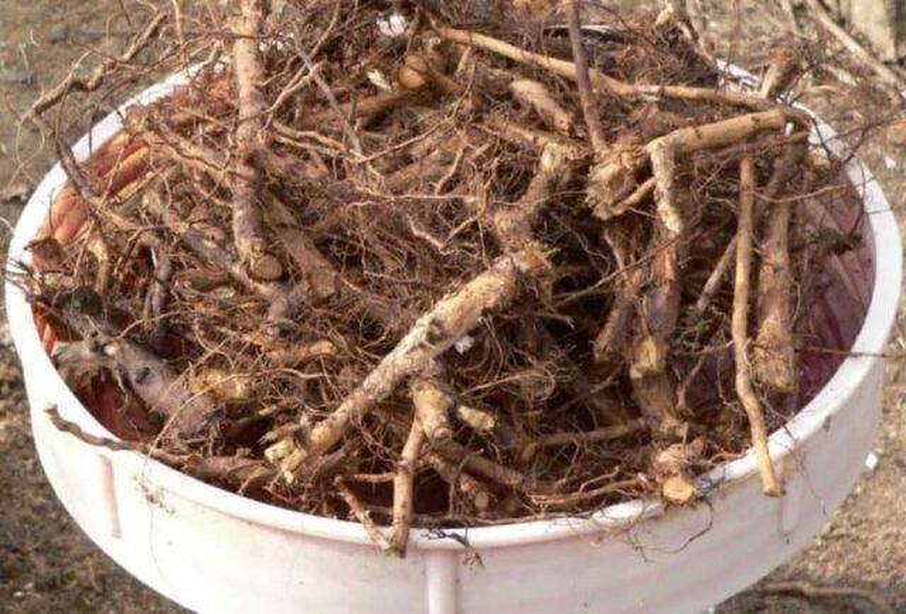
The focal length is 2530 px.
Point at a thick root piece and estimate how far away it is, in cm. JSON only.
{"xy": [743, 334], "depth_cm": 129.6}
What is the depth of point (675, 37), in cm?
148.9
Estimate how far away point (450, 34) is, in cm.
139.5
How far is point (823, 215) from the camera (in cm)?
145.3
